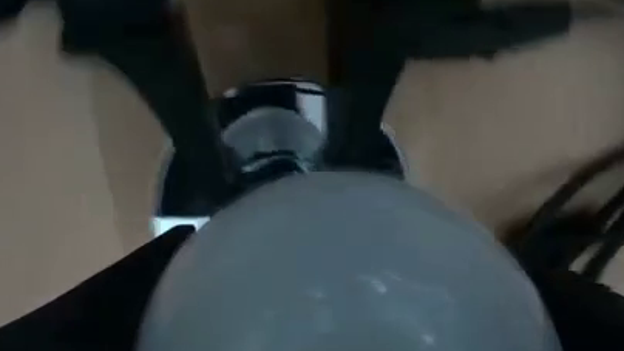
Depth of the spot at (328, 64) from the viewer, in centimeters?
19.4 cm
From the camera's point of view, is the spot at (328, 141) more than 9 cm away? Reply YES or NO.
YES
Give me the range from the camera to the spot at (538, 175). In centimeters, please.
21.0 cm
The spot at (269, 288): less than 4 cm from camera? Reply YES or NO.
NO
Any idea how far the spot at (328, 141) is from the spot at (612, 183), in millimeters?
119 mm
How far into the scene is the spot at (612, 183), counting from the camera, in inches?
8.4 in
